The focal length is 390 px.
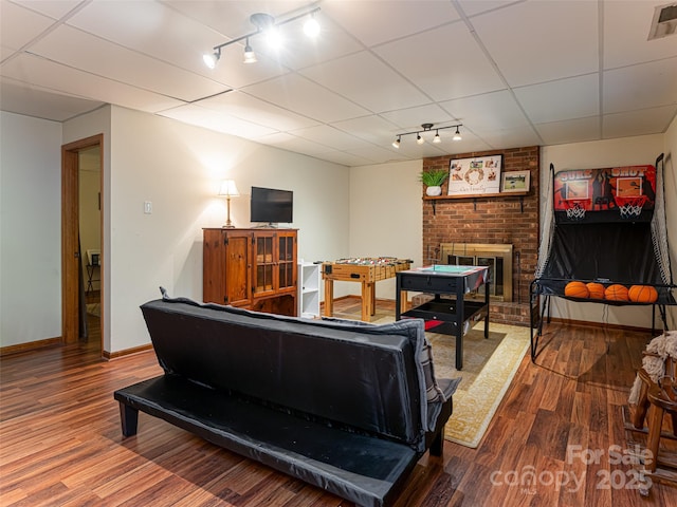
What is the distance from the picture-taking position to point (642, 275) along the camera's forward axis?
179 inches

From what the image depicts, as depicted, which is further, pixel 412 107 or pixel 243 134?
pixel 243 134

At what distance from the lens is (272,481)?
1.96 m

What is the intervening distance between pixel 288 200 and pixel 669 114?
443 centimetres

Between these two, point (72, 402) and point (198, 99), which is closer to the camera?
point (72, 402)

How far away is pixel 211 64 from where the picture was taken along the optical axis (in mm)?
2564

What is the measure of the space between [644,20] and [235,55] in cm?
248

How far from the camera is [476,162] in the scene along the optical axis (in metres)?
5.84

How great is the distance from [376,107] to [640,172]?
139 inches

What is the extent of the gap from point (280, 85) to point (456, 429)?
2.87 m

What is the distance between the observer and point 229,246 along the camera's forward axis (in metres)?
4.27

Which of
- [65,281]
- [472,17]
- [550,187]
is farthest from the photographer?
[550,187]

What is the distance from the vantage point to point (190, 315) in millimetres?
2164

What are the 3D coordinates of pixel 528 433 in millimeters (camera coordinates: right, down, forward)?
(1199, 1139, 2441)

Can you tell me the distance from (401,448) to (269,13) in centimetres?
230

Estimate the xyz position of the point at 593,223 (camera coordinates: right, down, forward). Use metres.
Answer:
(3.27, -0.39, 4.96)

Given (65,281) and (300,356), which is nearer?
(300,356)

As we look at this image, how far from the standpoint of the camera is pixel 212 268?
174 inches

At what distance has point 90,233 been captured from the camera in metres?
6.74

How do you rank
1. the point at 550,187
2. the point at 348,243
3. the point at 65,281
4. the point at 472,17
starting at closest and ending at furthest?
the point at 472,17 < the point at 65,281 < the point at 550,187 < the point at 348,243

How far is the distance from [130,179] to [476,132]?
3.91 metres

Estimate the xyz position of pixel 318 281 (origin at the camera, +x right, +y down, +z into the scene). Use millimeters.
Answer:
(-288, 413, 5695)

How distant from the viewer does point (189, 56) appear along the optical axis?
2645 millimetres
